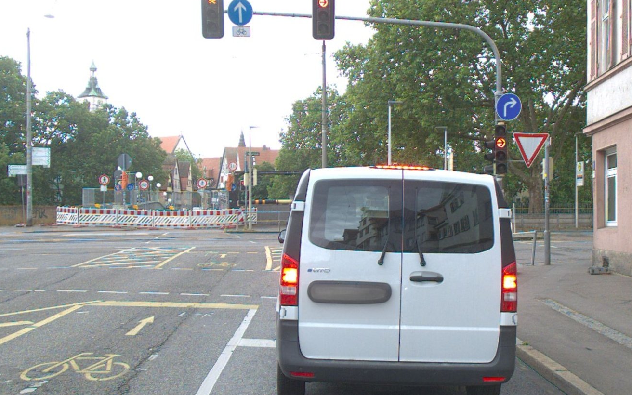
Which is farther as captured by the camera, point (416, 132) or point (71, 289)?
point (416, 132)

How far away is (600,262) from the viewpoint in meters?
18.8

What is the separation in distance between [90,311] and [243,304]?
7.82 feet

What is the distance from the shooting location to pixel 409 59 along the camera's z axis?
41.6 metres

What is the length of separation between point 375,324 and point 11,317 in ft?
23.0

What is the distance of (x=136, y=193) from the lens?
173 ft

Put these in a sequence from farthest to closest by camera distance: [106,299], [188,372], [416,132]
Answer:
1. [416,132]
2. [106,299]
3. [188,372]

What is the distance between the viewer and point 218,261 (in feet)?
67.8

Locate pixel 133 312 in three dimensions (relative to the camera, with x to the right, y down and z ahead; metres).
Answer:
(-2.67, 1.61, 11.49)

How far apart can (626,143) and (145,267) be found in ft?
37.3

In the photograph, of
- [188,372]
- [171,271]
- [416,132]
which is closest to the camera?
[188,372]

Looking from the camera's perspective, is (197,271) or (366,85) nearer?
(197,271)

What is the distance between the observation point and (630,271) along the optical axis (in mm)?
16409

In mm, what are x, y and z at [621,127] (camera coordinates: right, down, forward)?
(6862, -1498, 17208)

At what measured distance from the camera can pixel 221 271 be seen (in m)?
18.0

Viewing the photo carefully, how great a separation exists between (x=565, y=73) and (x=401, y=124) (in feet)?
36.8

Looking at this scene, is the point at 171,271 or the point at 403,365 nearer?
the point at 403,365

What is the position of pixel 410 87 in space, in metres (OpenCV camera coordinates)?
(5.14, -5.66, 42.10)

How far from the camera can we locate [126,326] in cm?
1025

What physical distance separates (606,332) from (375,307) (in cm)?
541

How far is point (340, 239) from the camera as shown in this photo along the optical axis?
565 centimetres

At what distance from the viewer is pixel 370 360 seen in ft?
18.5

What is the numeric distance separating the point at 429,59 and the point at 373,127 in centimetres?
830
